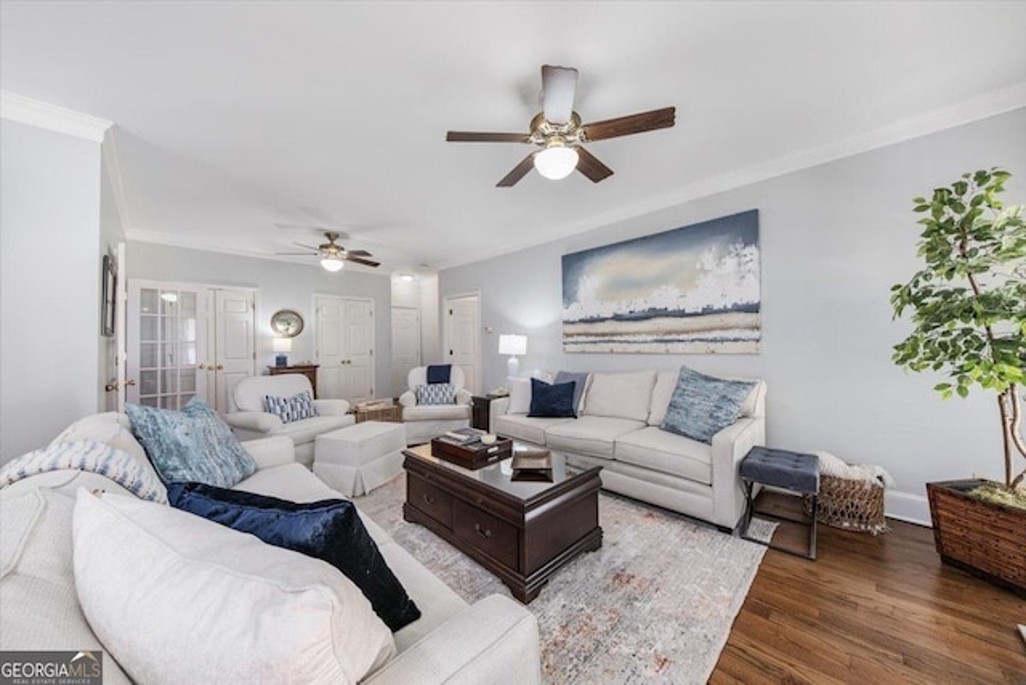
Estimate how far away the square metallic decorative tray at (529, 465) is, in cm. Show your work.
Endpoints: (510, 463), (551, 463)
True size ≈ 23.7 cm
Size in the image = 551 − 510 = 41 px
Focal length ≈ 370 px
Depth = focal length × true size ÷ size in the image = 370 × 23.7 ÷ 41 = 213.9 cm
